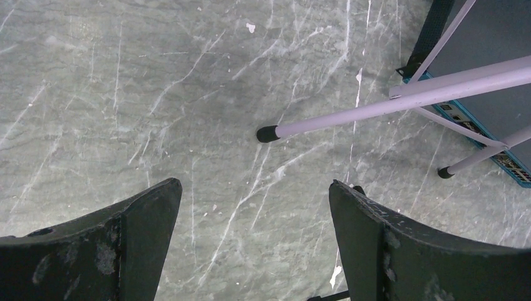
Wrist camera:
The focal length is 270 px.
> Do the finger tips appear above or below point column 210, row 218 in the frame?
above
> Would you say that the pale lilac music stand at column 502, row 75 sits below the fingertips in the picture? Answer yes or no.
no
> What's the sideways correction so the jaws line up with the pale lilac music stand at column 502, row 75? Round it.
right by 19 centimeters
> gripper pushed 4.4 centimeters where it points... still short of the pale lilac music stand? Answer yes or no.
yes
